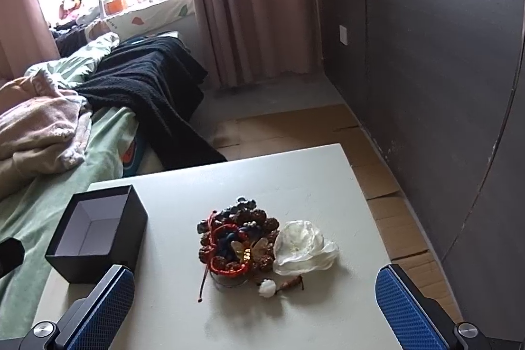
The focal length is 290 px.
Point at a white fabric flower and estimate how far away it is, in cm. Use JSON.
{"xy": [304, 247], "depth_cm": 29.7}
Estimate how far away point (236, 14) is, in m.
1.390
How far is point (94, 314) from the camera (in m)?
0.074
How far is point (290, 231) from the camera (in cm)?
31.9
